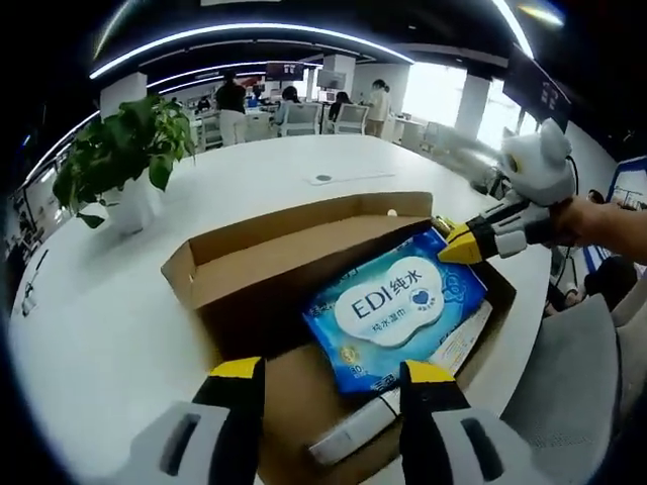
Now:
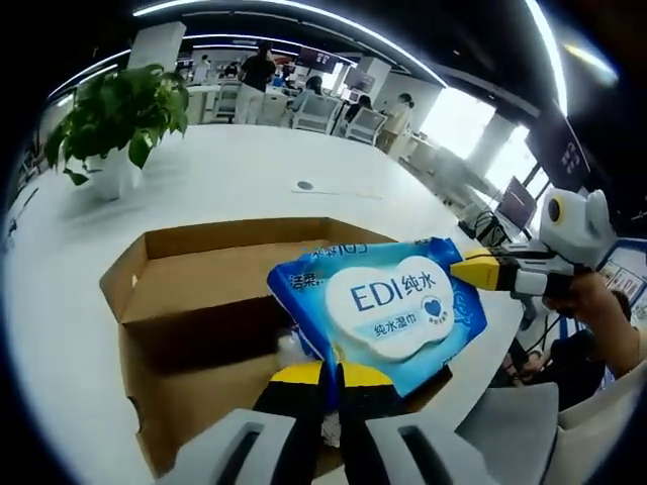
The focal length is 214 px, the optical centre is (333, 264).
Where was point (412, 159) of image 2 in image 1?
[404, 140]
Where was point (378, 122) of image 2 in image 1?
[362, 114]
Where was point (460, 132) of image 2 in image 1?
[441, 102]
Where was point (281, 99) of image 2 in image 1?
[263, 117]
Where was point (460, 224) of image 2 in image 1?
[471, 184]
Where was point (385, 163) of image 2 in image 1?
[384, 146]
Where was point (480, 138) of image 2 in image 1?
[461, 103]
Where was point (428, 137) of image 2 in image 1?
[412, 116]
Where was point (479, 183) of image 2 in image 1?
[473, 146]
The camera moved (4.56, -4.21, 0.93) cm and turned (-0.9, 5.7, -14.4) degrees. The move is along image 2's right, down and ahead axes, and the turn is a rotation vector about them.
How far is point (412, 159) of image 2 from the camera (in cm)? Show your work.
Match in image 1: (404, 140)
Lens distortion: too large to triangulate
Estimated depth ~ 412.4 cm
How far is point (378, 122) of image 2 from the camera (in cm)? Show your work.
Match in image 1: (362, 114)
Lens distortion: too large to triangulate
Estimated depth ~ 245.0 cm
